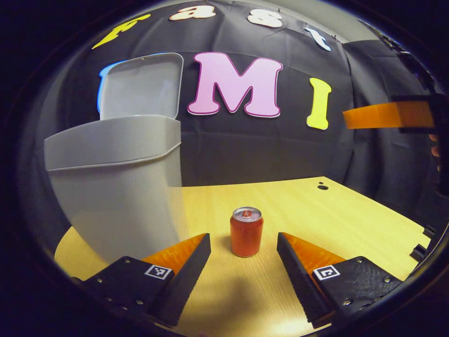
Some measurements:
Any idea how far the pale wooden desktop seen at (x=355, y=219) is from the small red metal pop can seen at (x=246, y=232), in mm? 416 millimeters
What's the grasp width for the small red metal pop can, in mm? 60 millimeters
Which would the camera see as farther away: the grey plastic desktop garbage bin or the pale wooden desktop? The pale wooden desktop
